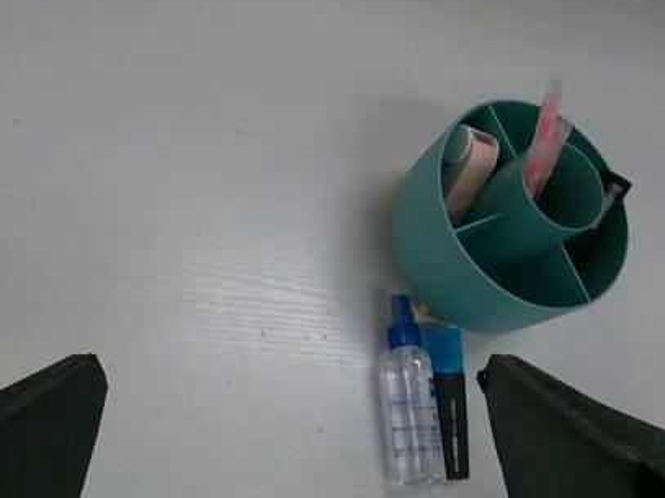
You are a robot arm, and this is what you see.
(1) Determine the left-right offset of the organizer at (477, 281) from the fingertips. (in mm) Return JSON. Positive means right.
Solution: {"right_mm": 105}
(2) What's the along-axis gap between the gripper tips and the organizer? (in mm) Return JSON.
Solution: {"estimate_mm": 174}
